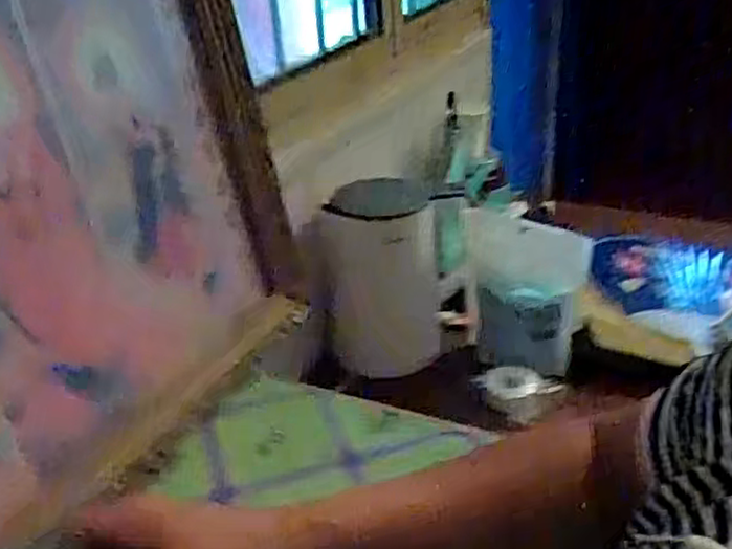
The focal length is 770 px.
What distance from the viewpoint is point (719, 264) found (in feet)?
3.804

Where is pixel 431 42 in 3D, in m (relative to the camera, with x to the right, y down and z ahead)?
(0.111, -0.390, 1.287)

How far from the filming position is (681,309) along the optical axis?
1.056 metres

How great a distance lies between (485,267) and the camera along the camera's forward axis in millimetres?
1070

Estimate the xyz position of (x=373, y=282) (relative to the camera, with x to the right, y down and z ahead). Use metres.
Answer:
(0.010, 0.010, 1.012)

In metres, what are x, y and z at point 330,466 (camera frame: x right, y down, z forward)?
(-0.029, 0.159, 0.633)

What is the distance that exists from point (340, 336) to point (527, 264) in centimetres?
28.6

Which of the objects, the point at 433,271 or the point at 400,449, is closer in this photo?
the point at 400,449

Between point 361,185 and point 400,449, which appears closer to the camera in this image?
point 400,449

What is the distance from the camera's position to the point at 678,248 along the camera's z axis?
1189 millimetres

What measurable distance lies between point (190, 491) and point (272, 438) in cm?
8.9

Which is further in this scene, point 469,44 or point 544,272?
point 469,44

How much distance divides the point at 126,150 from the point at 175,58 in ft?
0.379

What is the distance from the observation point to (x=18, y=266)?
54.9cm

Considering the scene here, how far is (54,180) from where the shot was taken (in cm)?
57.3

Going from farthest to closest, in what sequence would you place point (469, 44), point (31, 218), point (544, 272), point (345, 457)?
1. point (469, 44)
2. point (544, 272)
3. point (345, 457)
4. point (31, 218)

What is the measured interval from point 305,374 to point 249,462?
388 mm

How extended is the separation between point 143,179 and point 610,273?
2.329ft

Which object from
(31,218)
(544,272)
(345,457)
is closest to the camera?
(31,218)

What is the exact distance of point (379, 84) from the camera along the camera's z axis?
1.139 m

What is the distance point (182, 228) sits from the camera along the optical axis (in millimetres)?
707

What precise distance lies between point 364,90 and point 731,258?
61.6 cm

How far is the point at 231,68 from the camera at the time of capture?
0.773 metres
